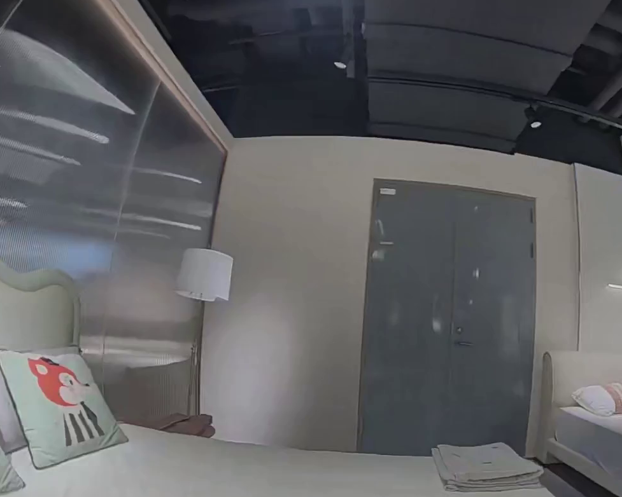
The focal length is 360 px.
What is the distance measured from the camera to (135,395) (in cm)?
205.3

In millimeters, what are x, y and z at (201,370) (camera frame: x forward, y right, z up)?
(2957, -982, -992)

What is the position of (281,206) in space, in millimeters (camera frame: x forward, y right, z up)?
(3229, -262, 370)

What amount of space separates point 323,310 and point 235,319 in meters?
0.762

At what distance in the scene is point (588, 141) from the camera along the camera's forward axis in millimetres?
2942

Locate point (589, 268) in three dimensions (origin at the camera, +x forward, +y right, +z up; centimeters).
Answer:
(256.6, 243.5, -4.0)

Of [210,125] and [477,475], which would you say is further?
[210,125]

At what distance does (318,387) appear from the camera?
274.0cm

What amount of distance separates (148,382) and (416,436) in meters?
2.074

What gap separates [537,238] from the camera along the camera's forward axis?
2.757m

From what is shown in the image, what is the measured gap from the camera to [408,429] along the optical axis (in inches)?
99.43

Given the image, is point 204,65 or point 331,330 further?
point 204,65

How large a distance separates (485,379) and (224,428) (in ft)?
7.369

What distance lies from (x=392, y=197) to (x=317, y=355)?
1.472 metres

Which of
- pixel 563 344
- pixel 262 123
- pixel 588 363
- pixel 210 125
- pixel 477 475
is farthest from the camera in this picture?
pixel 262 123

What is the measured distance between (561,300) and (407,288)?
1377 mm

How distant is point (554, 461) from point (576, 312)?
1.321 meters

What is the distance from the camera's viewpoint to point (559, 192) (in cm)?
283.6

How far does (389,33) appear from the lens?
81.21 inches

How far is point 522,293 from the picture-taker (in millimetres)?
2652

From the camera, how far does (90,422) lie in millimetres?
1006

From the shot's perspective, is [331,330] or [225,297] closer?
[225,297]

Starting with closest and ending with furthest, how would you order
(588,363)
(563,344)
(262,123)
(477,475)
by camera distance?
(477,475), (588,363), (563,344), (262,123)
